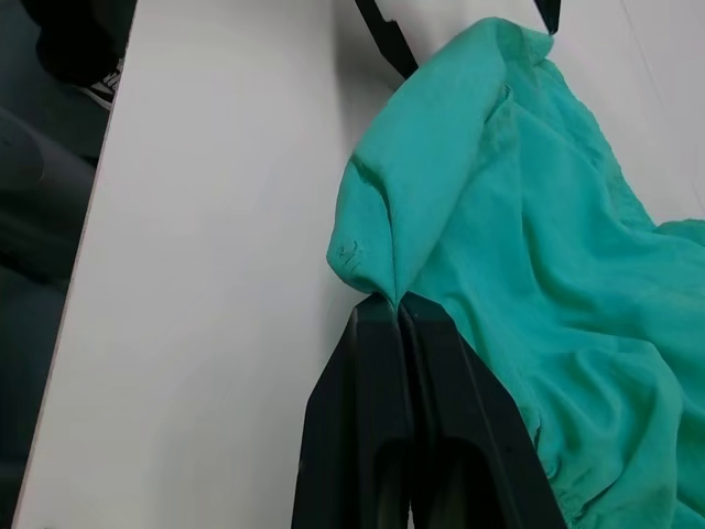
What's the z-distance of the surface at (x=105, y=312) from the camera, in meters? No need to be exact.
0.17 meters
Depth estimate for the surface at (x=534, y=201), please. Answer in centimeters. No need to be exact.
18 centimeters
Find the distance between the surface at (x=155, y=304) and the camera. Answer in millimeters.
179 millimeters
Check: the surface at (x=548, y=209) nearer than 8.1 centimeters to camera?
No
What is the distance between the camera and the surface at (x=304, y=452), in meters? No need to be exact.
0.06 meters
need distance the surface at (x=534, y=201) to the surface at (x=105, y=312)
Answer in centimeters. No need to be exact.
18 centimeters
